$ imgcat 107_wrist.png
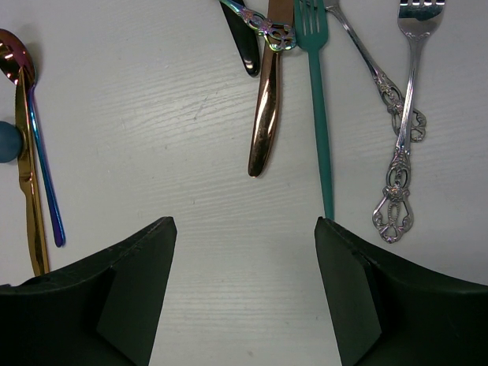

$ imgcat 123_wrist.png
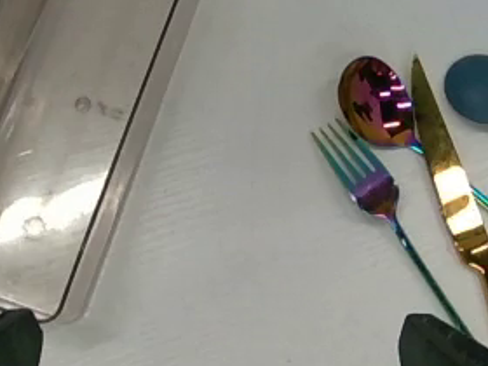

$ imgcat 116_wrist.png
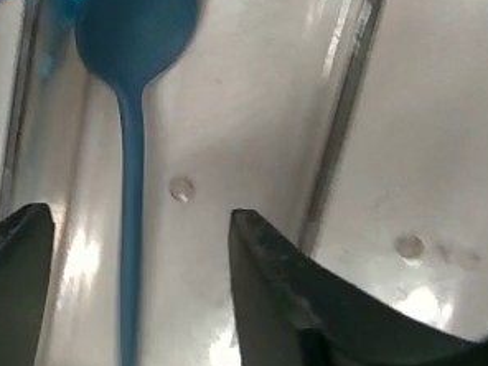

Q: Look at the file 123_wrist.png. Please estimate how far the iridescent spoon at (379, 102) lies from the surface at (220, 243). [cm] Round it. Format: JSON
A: {"result_cm": 11}
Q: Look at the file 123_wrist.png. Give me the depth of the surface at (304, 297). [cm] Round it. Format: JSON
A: {"result_cm": 36}
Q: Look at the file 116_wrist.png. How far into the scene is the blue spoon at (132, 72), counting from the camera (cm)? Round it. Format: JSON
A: {"result_cm": 21}
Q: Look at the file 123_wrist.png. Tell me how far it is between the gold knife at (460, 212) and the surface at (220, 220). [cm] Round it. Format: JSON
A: {"result_cm": 13}
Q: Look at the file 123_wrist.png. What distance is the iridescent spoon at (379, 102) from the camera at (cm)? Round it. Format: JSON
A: {"result_cm": 36}
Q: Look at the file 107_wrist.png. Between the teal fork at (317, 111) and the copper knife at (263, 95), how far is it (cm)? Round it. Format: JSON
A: {"result_cm": 4}
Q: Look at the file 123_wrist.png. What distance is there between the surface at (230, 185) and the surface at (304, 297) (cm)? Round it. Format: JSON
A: {"result_cm": 7}
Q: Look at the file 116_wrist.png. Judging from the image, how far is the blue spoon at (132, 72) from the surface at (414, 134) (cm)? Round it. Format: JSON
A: {"result_cm": 9}
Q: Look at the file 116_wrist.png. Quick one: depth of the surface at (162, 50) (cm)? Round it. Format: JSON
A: {"result_cm": 20}
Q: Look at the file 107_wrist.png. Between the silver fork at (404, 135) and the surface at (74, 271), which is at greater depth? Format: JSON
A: {"result": "silver fork at (404, 135)"}
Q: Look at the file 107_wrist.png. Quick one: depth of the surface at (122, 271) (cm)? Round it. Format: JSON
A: {"result_cm": 9}
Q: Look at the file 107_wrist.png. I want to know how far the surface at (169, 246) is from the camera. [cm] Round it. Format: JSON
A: {"result_cm": 14}
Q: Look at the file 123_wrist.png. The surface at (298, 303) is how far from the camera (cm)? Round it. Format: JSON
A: {"result_cm": 35}
